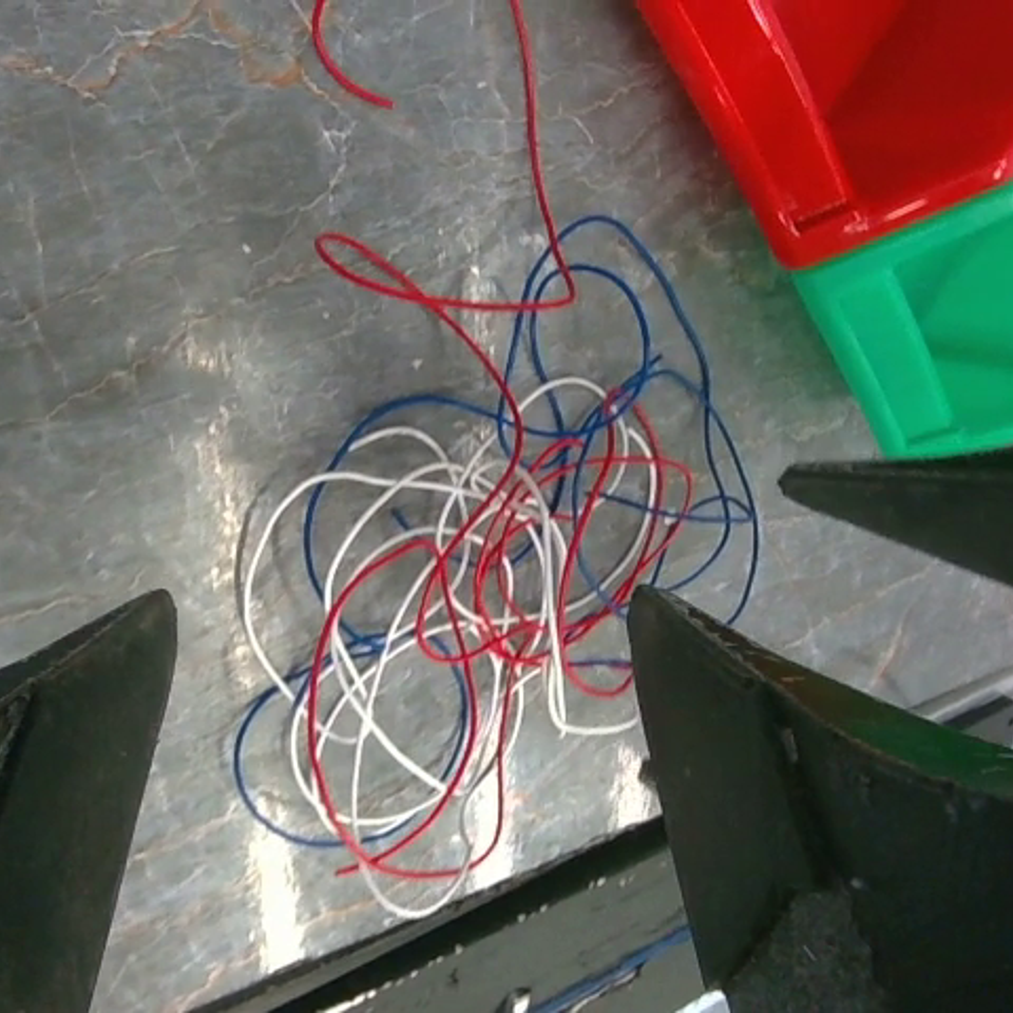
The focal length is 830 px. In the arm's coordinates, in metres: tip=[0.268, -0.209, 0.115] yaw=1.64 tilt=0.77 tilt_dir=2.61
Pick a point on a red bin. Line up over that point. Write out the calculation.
Red bin: pixel (857, 115)
Where the gripper would land: (227, 490)
Error right in the picture ≈ 0.231 m
Error up in the picture ≈ 0.115 m
Picture right, in the arm's axes = (cos(yaw), sin(yaw)) = (cos(1.64), sin(1.64)) = (-0.069, 0.998)
Picture up, in the arm's axes = (-sin(yaw), cos(yaw)) = (-0.998, -0.069)
Move = error right * picture right + error up * picture up = 0.231 * (-0.069, 0.998) + 0.115 * (-0.998, -0.069) = (-0.131, 0.223) m
New position = tip + move = (0.268, -0.209) + (-0.131, 0.223) = (0.137, 0.014) m
Distance to move = sqrt((-0.131)^2 + 0.223^2) = 0.259 m
Already lined up (within 0.02 m)? 0.259 >= 0.02, so no
